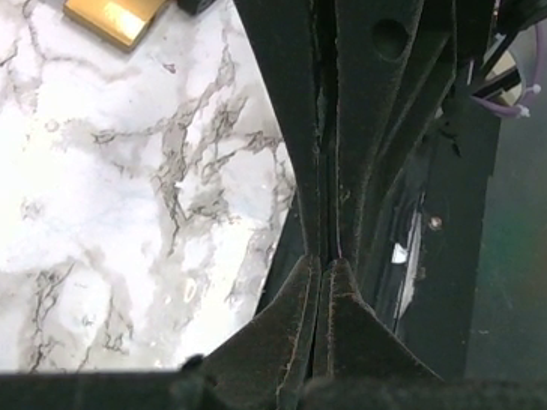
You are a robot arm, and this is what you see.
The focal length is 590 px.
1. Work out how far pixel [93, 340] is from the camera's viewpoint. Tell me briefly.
Approximately 32.4 cm.
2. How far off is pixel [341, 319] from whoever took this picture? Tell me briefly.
I'd say 10.0 cm.
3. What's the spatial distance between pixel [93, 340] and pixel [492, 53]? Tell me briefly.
Best guess: 38.6 cm.
